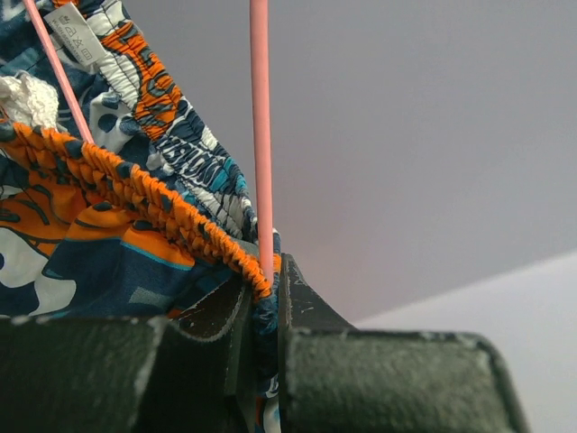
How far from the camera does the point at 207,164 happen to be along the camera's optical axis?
7.14 inches

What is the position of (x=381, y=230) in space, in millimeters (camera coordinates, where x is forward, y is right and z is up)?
(679, 182, -22)

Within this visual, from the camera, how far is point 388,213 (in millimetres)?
648

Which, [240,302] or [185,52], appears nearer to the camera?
[240,302]

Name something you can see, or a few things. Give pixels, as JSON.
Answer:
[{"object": "hanger", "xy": [260, 134]}, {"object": "shorts", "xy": [135, 203]}]

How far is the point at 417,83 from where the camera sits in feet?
1.588

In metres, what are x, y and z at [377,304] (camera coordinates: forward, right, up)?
(0.838, 0.214, -0.204)

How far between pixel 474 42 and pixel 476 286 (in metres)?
0.473

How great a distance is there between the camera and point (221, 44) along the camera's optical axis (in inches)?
18.37

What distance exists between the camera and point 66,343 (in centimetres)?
3.2

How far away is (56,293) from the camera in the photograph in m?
0.161

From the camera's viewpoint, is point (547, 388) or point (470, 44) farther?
point (547, 388)

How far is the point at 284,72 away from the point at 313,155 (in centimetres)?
14.2

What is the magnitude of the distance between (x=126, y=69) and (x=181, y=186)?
6.9cm

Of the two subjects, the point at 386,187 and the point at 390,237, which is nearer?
the point at 386,187

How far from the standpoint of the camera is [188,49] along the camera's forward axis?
47.3cm

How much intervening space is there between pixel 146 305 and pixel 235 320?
8.7cm

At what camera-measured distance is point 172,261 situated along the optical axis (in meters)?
0.147
